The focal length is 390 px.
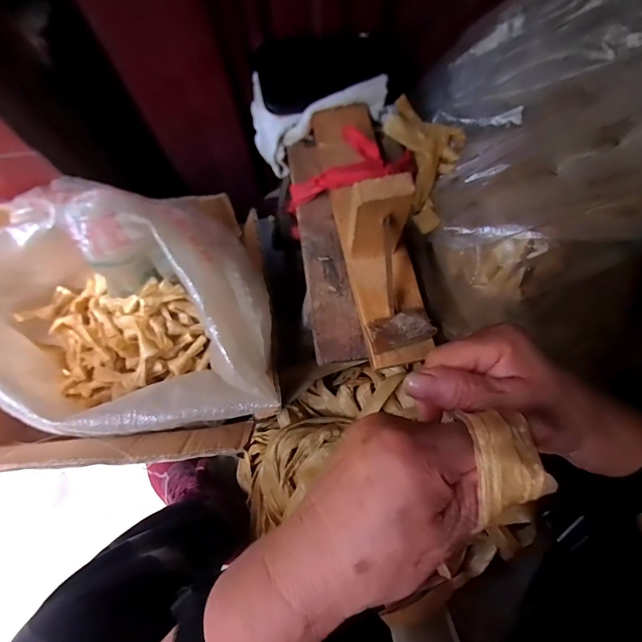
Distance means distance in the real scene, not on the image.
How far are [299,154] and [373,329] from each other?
21.5cm

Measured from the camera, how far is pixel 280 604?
15.9 cm

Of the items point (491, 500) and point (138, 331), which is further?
point (138, 331)

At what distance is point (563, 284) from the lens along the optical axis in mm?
405

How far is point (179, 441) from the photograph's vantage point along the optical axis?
47.0 cm

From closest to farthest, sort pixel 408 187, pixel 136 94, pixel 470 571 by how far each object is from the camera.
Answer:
pixel 408 187 → pixel 136 94 → pixel 470 571

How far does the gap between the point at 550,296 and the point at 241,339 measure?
0.325 metres

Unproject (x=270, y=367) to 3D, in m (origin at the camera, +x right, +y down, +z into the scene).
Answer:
(-0.058, 0.053, 0.451)

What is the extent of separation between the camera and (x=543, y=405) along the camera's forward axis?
0.204m

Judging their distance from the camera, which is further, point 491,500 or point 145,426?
point 145,426

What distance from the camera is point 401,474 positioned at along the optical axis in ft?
0.524

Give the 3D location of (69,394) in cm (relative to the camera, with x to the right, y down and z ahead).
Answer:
(-34.4, 10.0, 53.7)

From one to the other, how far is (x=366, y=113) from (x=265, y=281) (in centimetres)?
21.8

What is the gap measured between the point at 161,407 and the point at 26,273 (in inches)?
11.61

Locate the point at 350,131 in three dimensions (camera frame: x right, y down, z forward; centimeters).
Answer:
(3.0, -19.5, 40.5)

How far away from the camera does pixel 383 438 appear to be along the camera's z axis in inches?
6.71

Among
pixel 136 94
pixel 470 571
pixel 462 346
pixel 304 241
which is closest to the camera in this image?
pixel 462 346

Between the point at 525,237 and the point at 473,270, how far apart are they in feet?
0.198

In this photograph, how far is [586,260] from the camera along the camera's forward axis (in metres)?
0.378

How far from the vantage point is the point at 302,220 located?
41.3 centimetres

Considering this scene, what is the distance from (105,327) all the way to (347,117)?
1.232 feet

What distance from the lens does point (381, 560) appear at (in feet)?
0.516

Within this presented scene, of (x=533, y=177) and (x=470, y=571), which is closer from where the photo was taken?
(x=533, y=177)
